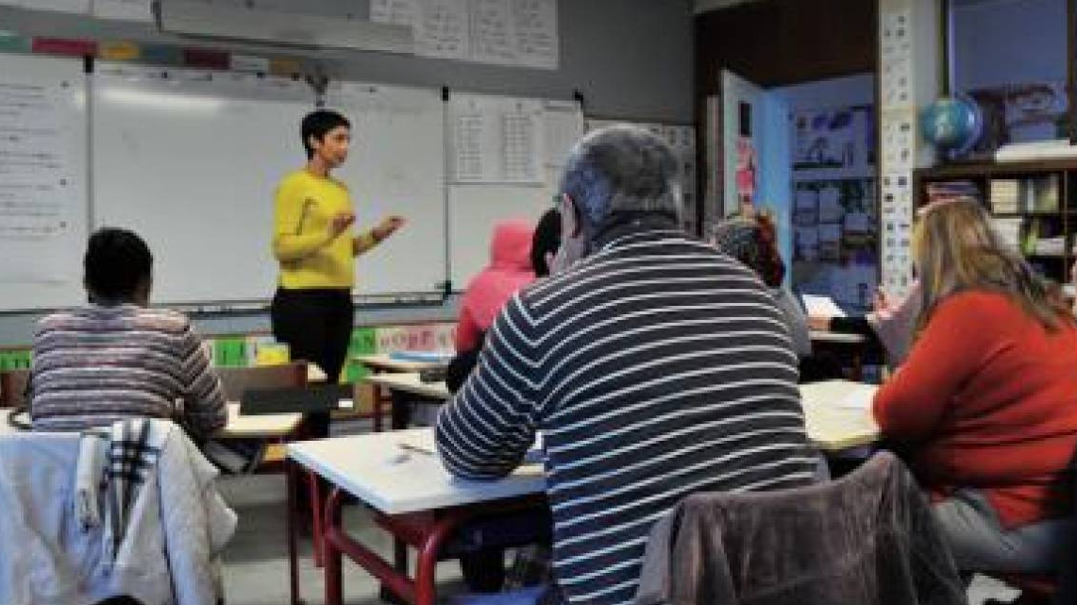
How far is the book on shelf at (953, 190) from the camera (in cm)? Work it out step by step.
Endpoints: (926, 192), (978, 189)
True size ≈ 29.9 cm
Size in pixels = √((978 - 926)² + (192 - 189)²) = 52 px
Focal length ≈ 1020 px
Distance = focal length · true size / size in pixels = 1020 · 29.9 / 52 = 586.5 cm
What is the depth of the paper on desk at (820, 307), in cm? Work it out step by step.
Endpoints: (800, 296), (845, 314)
True size ≈ 16.8 cm
Size in pixels = √((845 - 800)² + (314 - 296)²) = 48 px
Distance = focal length · true size / size in pixels = 1020 · 16.8 / 48 = 357.0 cm
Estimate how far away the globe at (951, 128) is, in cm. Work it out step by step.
Endpoints: (919, 125), (982, 125)
True size ≈ 36.1 cm
Size in pixels = 982 - 919 = 63 px
Distance = focal length · true size / size in pixels = 1020 · 36.1 / 63 = 584.5 cm
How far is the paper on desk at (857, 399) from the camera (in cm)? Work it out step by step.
Endpoints: (841, 397), (874, 400)
True size ≈ 8.3 cm
Size in pixels = √((874 - 841)² + (400 - 397)²) = 33 px
Distance = focal length · true size / size in pixels = 1020 · 8.3 / 33 = 256.5 cm
